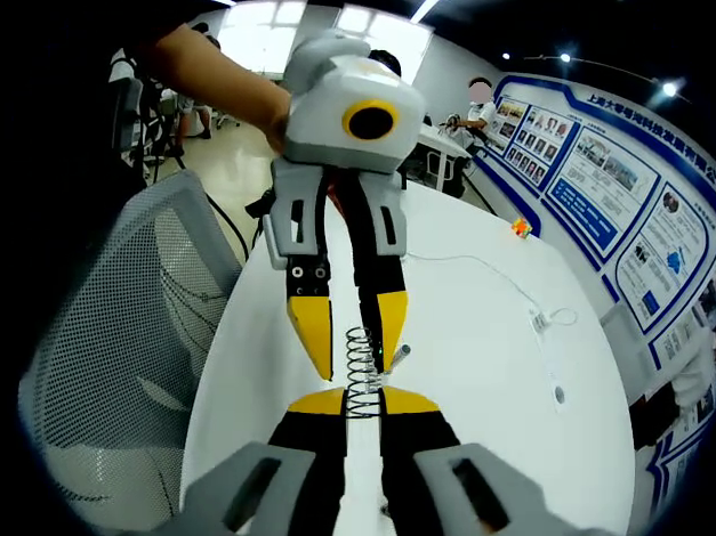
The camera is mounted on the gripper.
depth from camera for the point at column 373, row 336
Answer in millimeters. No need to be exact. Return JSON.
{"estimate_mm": 139}

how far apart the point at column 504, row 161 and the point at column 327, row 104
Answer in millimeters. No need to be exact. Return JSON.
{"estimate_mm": 3896}

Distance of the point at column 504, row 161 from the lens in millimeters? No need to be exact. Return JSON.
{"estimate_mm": 2900}

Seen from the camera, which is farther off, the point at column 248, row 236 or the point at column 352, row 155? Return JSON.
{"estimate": "point at column 248, row 236"}

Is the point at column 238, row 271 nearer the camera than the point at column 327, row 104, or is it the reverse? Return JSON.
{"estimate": "point at column 327, row 104"}

